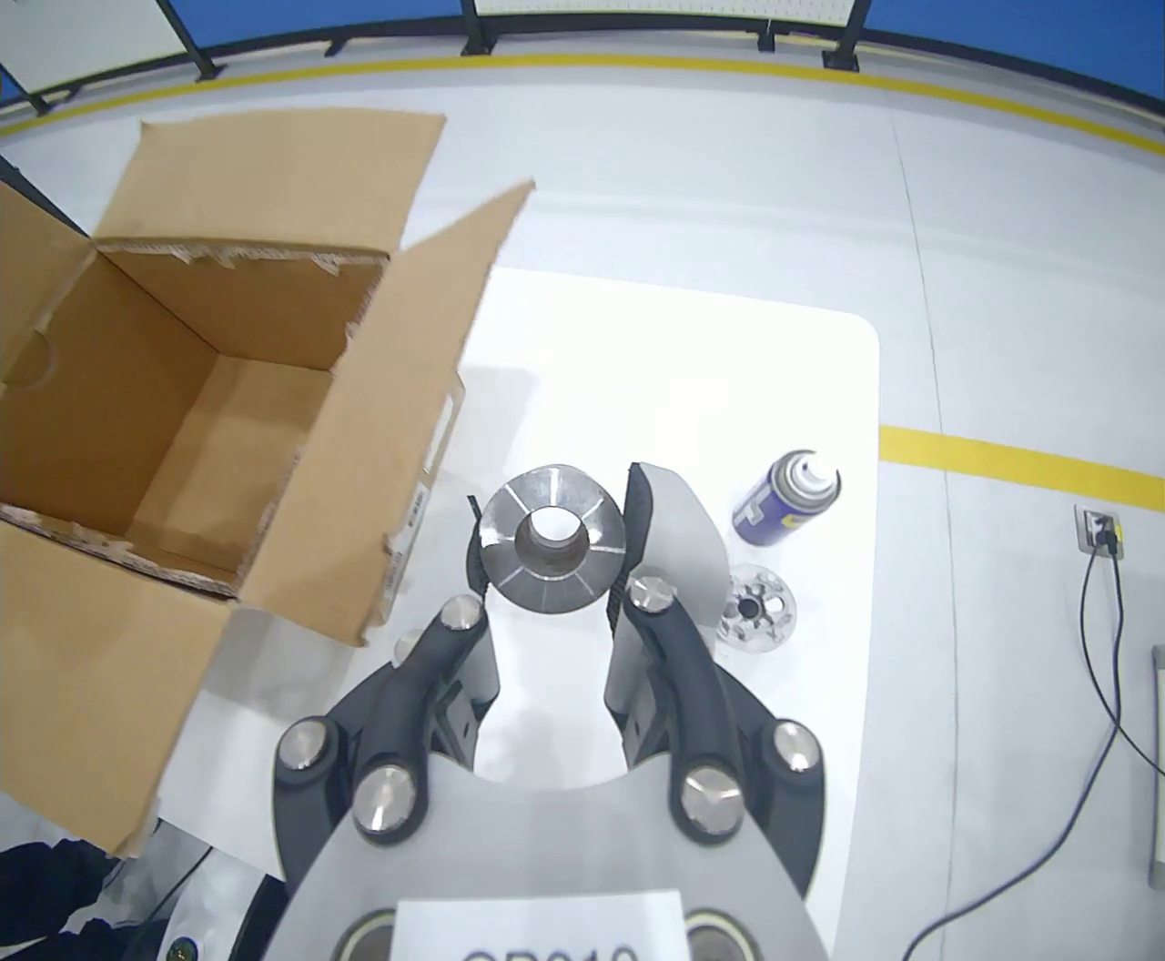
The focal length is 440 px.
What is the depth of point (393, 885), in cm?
5.1
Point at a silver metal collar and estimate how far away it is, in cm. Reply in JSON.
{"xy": [552, 510], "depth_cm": 11.1}
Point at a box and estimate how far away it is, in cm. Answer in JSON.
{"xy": [183, 410], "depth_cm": 45.5}
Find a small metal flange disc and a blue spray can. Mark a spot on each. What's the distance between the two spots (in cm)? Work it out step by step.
Small metal flange disc: pixel (755, 609), depth ≈ 29.9 cm
Blue spray can: pixel (785, 500), depth ≈ 27.9 cm
Offset across the image ≈ 7.6 cm
Depth offset = 29.9 − 27.9 = 2.0 cm
Distance = √(offset across the image² + depth offset²) = √(7.6² + 2.0²) = 7.9 cm
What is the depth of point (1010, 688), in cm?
80.5
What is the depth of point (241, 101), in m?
1.913
